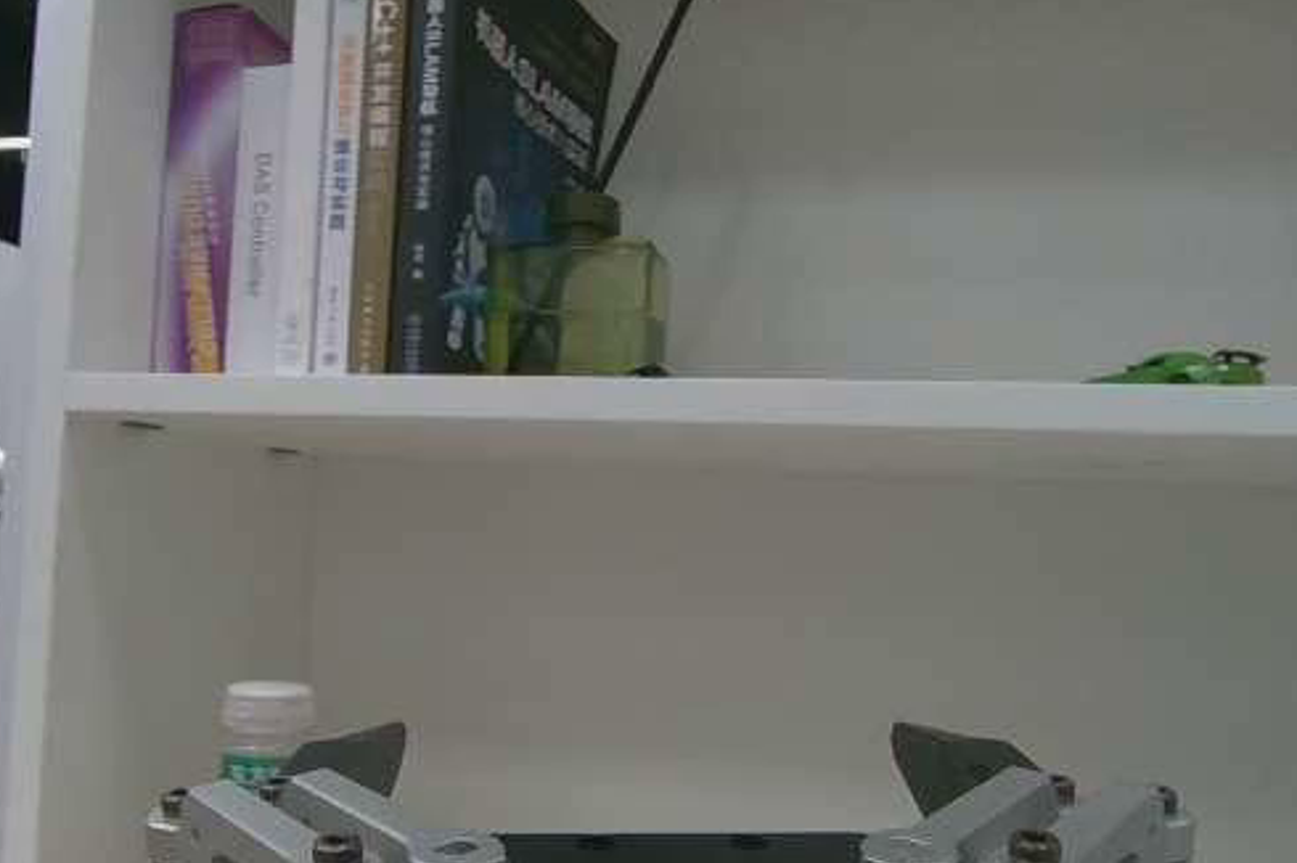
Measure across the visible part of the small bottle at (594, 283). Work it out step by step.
True size ≈ 9.2 cm
Edge pixels: (493, 283), (668, 283)
Size in the image = 668 - 493 = 175 px
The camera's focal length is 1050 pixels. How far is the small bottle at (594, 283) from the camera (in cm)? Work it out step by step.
Depth = focal length * true size / size in the image = 1050 * 9.2 / 175 = 55.2 cm
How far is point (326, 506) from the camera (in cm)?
70.7
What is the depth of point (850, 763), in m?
0.623
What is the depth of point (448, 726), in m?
0.682
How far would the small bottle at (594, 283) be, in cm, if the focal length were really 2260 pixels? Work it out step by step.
Depth = focal length * true size / size in the image = 2260 * 9.2 / 175 = 118.8 cm
